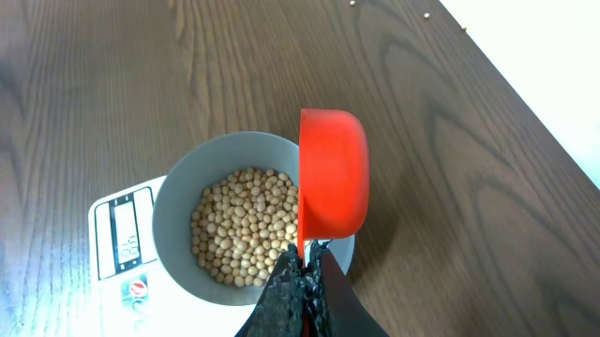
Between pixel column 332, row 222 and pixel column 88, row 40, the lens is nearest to pixel column 332, row 222.
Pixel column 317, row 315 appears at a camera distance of 6.4 cm.
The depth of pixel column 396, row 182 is 29.8 cm.
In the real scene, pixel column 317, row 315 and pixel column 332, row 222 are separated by 4.3 cm, point to point.
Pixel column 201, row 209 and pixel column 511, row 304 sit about 26.7 cm from each other.
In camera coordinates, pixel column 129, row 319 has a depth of 23.1 cm.
